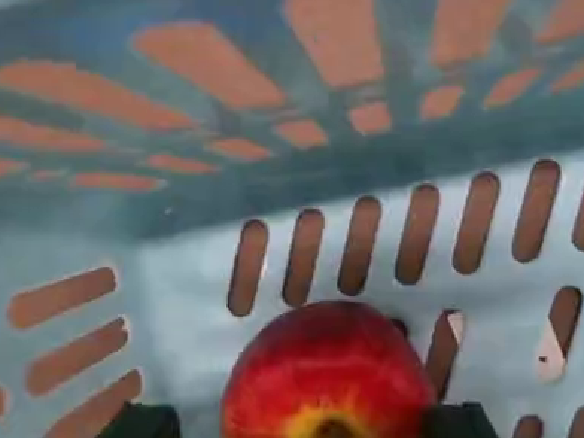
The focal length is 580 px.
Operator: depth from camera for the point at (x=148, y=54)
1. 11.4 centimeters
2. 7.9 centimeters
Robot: 2. 7.9 centimeters
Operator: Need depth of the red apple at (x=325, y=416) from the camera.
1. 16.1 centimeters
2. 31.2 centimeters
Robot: 1. 16.1 centimeters
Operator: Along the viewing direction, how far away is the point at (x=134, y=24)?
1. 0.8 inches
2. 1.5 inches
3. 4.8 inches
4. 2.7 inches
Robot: 4. 2.7 inches
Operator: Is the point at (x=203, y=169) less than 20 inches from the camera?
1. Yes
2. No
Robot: 1. Yes
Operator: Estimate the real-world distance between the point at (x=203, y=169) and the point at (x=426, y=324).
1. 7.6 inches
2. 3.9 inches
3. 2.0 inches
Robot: 2. 3.9 inches
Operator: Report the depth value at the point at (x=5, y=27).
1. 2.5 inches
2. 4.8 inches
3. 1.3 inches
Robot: 1. 2.5 inches
